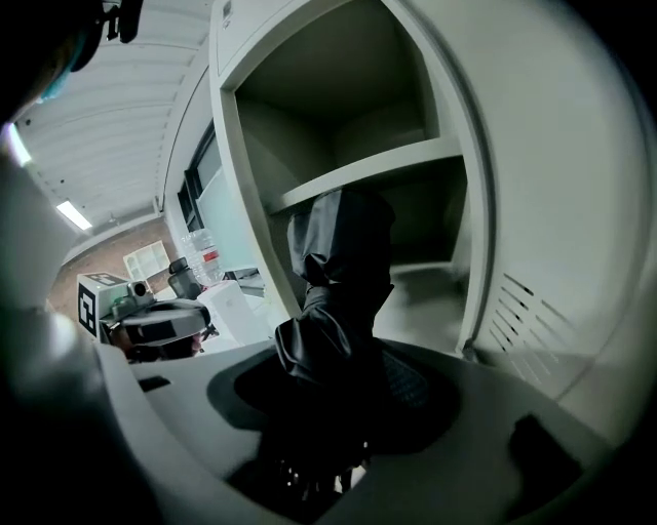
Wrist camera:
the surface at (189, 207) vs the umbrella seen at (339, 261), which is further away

the surface at (189, 207)

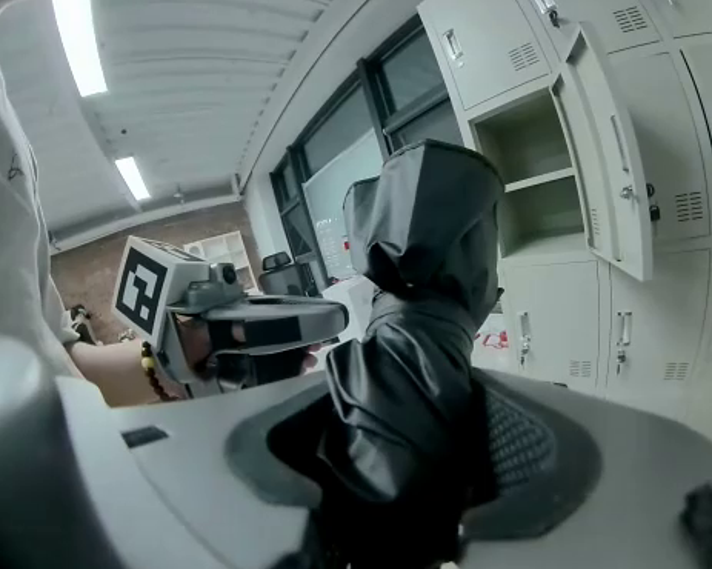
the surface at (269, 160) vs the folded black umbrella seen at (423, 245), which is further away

the surface at (269, 160)

